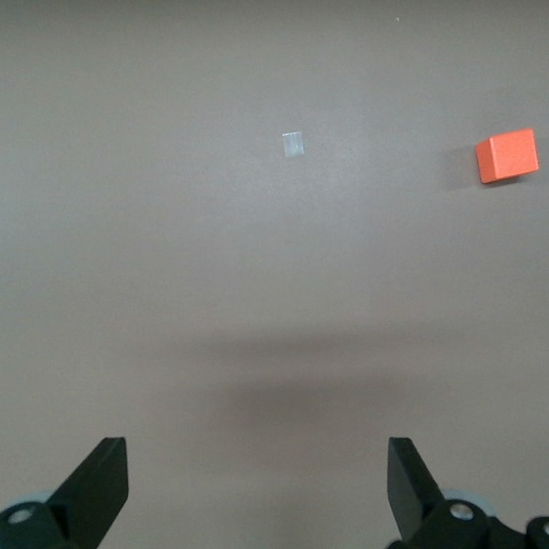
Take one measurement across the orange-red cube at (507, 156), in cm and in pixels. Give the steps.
True size ≈ 5.2 cm
Edges: (502, 133), (512, 177)
Size in the image = √((512 − 502)² + (177 − 133)²) = 45 px
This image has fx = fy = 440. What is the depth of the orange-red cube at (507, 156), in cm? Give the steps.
Distance = focal length × true size ÷ size in the image = 440 × 5.2 ÷ 45 = 50.8 cm
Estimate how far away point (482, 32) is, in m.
0.539
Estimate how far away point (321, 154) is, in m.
0.564
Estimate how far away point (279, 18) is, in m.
0.552
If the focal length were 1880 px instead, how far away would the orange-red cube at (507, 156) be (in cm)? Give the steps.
Distance = focal length × true size ÷ size in the image = 1880 × 5.2 ÷ 45 = 217.2 cm
